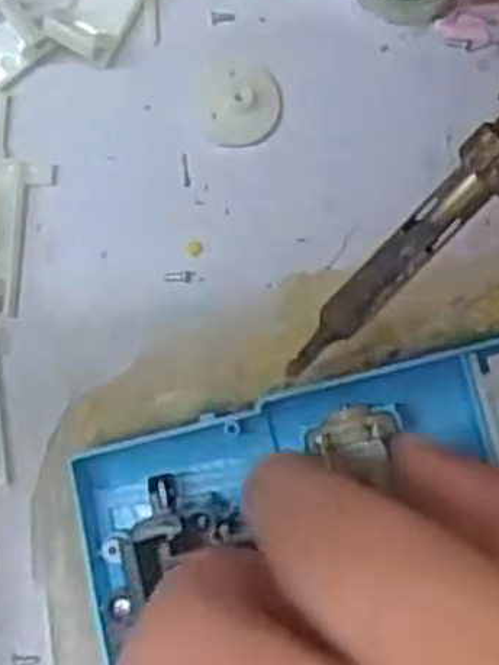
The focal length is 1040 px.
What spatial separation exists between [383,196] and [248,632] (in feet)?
0.493

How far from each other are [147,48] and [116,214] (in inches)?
1.85

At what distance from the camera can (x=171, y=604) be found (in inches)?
6.17

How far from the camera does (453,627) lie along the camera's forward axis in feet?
0.459

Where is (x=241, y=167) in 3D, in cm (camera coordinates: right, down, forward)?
(-0.2, -4.4, 27.5)

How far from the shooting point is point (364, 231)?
0.901 feet

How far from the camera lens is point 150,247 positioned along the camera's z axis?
27.6 cm

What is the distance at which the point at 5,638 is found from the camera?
269 millimetres

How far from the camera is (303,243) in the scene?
0.274m

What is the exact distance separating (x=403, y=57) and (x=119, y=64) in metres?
0.078

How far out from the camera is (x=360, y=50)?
0.913 feet

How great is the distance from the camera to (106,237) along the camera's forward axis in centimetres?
27.6

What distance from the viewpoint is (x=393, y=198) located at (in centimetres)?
27.6

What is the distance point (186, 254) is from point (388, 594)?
143 millimetres

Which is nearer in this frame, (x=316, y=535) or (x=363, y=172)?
(x=316, y=535)

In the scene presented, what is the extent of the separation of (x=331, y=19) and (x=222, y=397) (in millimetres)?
114

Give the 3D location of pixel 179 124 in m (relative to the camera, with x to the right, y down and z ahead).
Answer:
(-0.019, -0.056, 0.276)

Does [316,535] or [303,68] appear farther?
[303,68]

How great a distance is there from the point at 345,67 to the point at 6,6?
0.091m

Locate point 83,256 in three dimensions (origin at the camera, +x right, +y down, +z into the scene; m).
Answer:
(-0.044, -0.021, 0.276)
